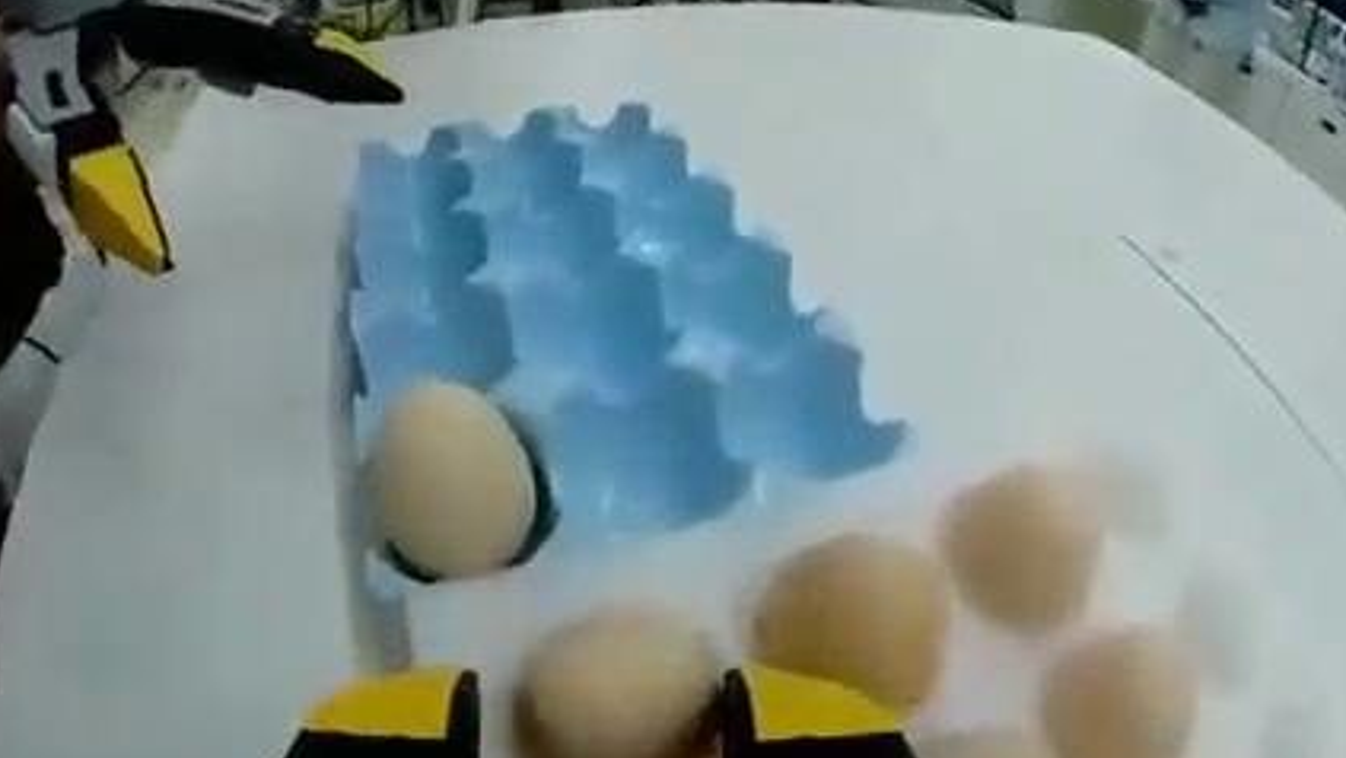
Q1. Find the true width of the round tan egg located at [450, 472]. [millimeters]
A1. 37 millimeters.

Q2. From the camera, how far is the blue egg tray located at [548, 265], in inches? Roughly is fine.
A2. 9 inches.

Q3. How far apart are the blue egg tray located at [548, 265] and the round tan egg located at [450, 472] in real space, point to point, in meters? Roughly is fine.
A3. 0.10 meters.

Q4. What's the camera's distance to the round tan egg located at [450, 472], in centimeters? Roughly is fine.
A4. 14 centimeters.

